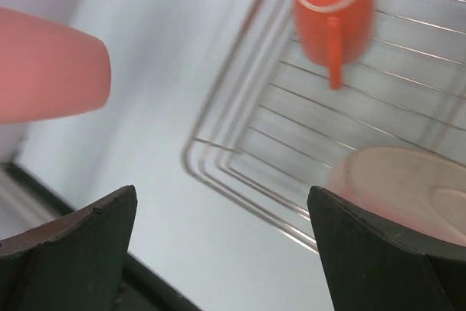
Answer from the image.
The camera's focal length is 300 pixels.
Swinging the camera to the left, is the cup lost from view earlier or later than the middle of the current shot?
earlier
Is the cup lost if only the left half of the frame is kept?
yes
